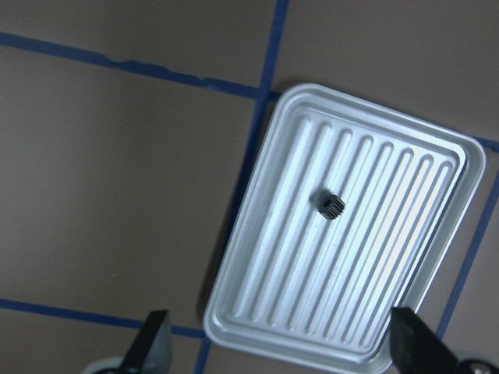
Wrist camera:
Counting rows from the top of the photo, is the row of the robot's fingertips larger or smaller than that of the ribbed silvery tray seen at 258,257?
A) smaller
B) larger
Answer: B
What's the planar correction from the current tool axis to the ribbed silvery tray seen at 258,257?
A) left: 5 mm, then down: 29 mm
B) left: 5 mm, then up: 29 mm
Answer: A
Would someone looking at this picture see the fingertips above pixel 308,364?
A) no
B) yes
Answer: B
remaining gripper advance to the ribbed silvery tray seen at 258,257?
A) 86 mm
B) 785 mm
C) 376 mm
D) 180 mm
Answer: D
